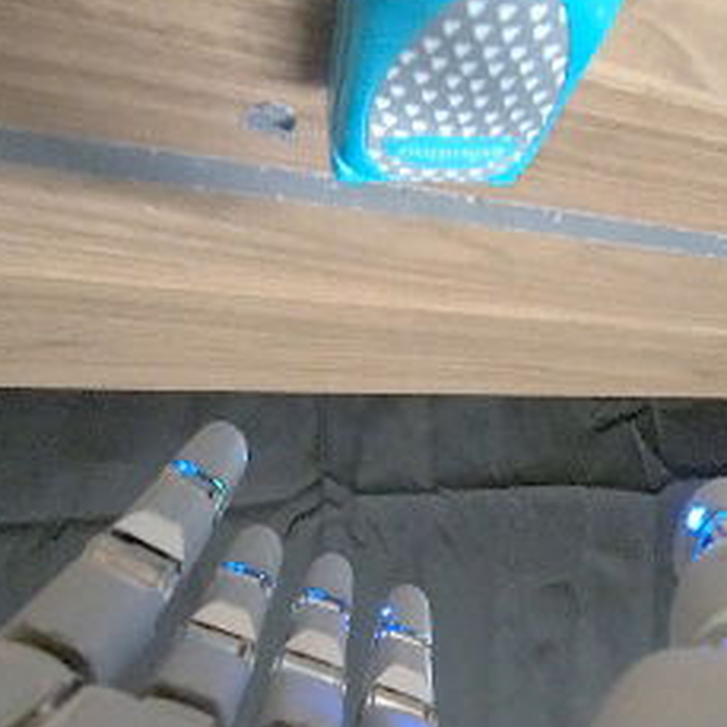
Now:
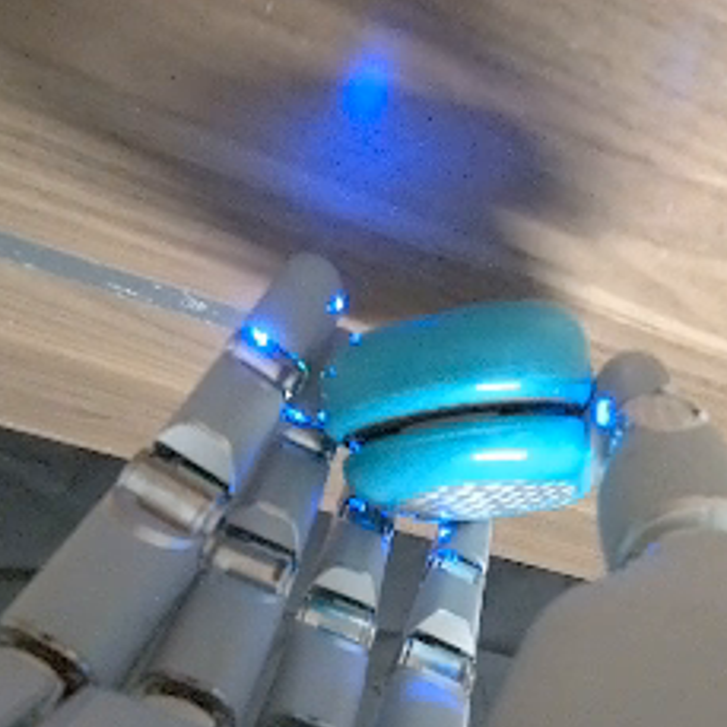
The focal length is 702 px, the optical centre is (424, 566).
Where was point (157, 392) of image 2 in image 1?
out of view
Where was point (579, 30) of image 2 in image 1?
out of view
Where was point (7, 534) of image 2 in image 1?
out of view
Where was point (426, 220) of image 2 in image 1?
out of view
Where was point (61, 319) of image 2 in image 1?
out of view
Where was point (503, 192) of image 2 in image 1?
out of view
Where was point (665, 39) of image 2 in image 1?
out of view
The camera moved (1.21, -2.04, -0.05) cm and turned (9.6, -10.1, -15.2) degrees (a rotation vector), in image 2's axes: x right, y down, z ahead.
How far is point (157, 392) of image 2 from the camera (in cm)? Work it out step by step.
Match in image 1: out of view, so can't triangulate
Depth by eye ≈ 32.0 cm
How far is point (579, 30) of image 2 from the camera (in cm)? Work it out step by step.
Match in image 1: out of view, so can't triangulate
Depth by eye ≈ 11.0 cm
